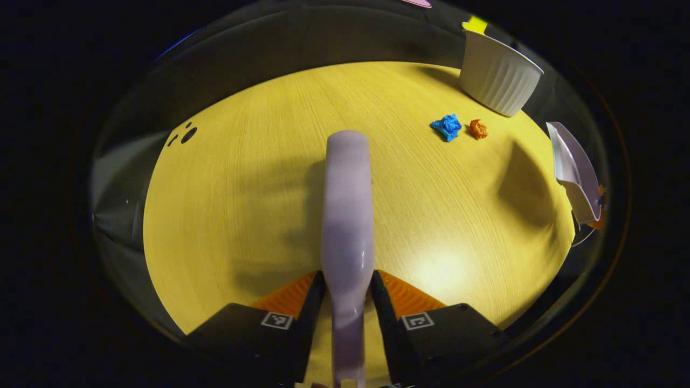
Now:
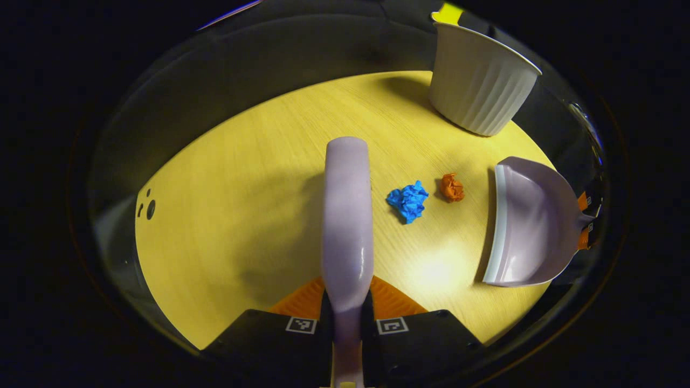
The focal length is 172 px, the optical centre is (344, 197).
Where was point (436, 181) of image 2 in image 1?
[466, 126]
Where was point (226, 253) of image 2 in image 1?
[280, 149]
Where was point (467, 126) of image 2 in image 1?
[487, 104]
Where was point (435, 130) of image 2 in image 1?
[463, 103]
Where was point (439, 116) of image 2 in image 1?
[466, 95]
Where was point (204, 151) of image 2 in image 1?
[264, 90]
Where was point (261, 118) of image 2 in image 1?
[322, 74]
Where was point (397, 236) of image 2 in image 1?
[440, 150]
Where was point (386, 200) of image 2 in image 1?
[430, 128]
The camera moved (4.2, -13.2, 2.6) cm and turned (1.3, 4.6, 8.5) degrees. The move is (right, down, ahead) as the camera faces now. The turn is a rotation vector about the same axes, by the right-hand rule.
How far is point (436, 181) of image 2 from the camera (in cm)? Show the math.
In image 1: (466, 126)
Lens distortion: too large to triangulate
Depth by eye ~ 21.1 cm
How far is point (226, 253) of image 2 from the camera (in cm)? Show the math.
In image 1: (280, 149)
Lens distortion: too large to triangulate
Depth by eye ~ 17.0 cm
